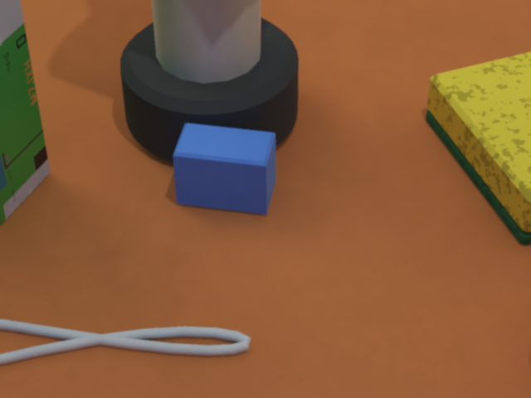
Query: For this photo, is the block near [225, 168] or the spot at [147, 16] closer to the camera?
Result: The block near [225, 168]
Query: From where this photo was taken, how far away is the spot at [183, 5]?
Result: Roughly 0.450 metres
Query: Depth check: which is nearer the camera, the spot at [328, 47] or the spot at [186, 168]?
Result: The spot at [186, 168]
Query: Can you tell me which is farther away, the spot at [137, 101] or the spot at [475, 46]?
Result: The spot at [475, 46]
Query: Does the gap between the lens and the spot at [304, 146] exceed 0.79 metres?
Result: No
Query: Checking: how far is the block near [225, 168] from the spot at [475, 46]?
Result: Roughly 0.163 metres
